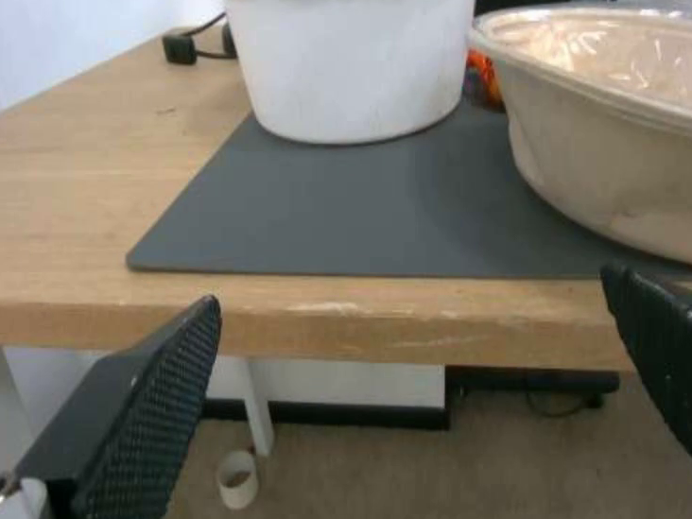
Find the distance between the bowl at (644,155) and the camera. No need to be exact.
172 millimetres.

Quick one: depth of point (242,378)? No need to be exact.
1073 millimetres.

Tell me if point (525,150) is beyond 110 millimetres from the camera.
Yes.

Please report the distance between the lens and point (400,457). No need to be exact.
1077 millimetres.

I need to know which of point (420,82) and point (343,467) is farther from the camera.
Point (343,467).

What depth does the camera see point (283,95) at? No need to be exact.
338 millimetres.

